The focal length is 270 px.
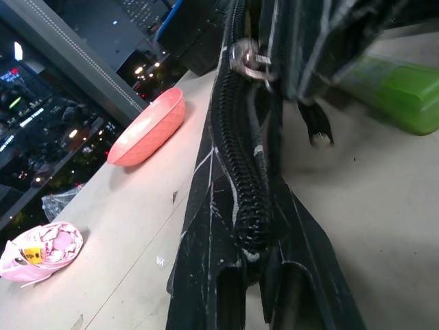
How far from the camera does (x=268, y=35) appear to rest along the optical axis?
2.86 inches

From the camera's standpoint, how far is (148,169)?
1.169ft

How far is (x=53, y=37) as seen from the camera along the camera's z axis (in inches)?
24.45

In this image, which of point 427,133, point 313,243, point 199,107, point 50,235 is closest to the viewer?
point 313,243

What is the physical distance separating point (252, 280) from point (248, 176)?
2.5 centimetres

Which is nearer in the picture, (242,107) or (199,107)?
(242,107)

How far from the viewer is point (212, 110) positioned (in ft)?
0.256

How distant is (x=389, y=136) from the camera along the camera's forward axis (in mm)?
120

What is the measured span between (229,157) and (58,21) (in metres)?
0.742

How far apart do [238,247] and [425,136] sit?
0.096 metres

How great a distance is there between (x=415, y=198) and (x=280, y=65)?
69 millimetres

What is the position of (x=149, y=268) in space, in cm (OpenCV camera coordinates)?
(-4.9, 7.1, 18.9)

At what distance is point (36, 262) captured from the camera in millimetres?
281

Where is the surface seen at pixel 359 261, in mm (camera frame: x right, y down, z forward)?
(47, 32, 91)

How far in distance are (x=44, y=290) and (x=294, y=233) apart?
33.2 cm

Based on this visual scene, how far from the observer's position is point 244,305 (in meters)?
0.060

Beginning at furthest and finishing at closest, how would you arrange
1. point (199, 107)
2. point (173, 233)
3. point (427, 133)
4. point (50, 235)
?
point (199, 107)
point (50, 235)
point (173, 233)
point (427, 133)

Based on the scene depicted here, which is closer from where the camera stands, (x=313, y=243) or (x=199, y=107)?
(x=313, y=243)

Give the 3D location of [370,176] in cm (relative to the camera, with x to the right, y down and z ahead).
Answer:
(6.4, 0.4, 11.3)

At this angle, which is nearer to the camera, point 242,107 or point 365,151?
point 242,107

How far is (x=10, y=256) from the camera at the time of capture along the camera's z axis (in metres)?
0.301

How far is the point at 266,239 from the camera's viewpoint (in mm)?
61

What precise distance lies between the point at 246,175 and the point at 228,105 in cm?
2.1
